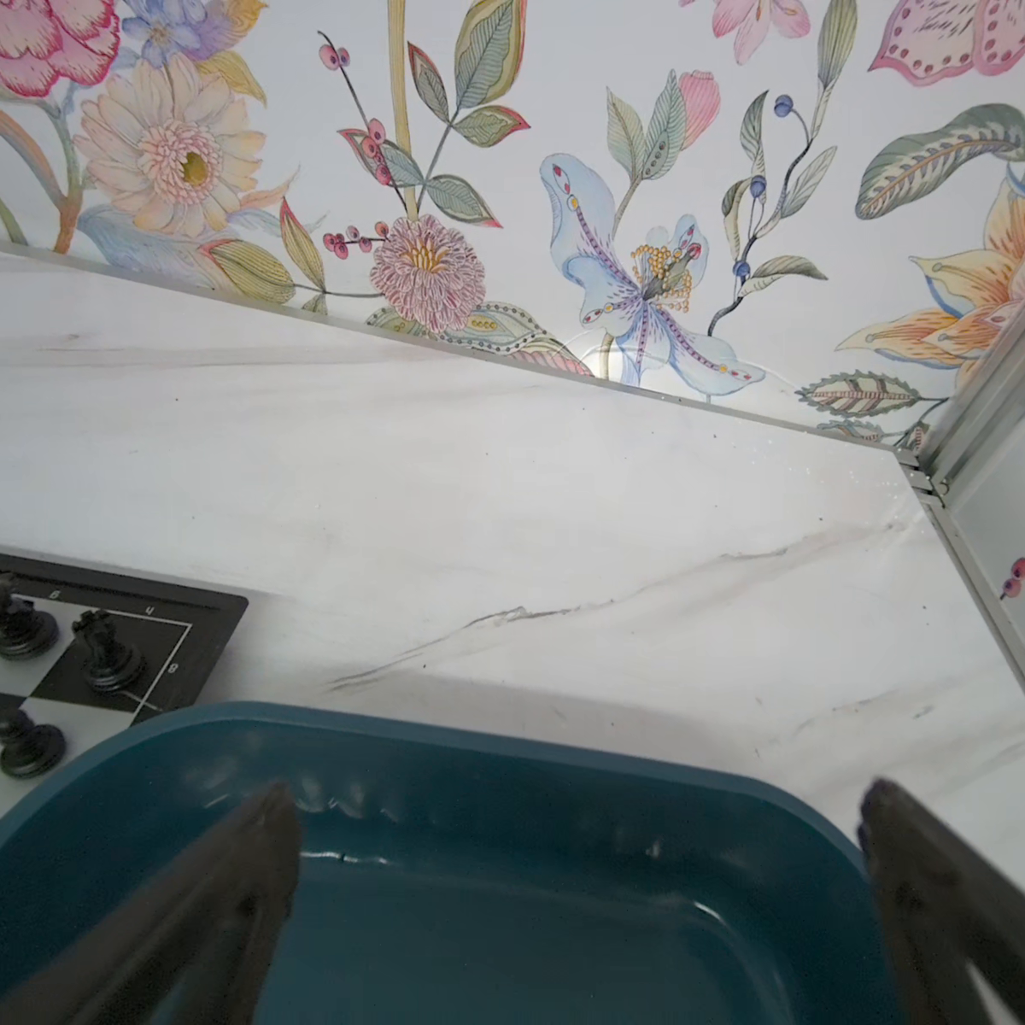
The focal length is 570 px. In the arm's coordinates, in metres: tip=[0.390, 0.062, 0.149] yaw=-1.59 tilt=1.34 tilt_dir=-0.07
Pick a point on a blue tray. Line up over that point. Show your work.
Blue tray: at (524, 881)
Where the gripper would land: (480, 1003)
Offset right in the image ≈ 0.012 m
Offset up in the image ≈ 0.032 m
Image right, in the arm's axes = (cos(yaw), sin(yaw)) = (cos(-1.59), sin(-1.59)) = (-0.019, -1.000)
Image up, in the arm's axes = (-sin(yaw), cos(yaw)) = (1.000, -0.019)
Move = offset right * image right + offset up * image up = 0.012 * (-0.019, -1.000) + 0.032 * (1.000, -0.019) = (0.032, -0.013) m
New position = tip + move = (0.390, 0.062) + (0.032, -0.013) = (0.422, 0.049) m
Length of the move = sqrt(0.032^2 + (-0.013)^2) = 0.035 m
Already lined up (within 0.02 m)? 0.035 >= 0.02, so no
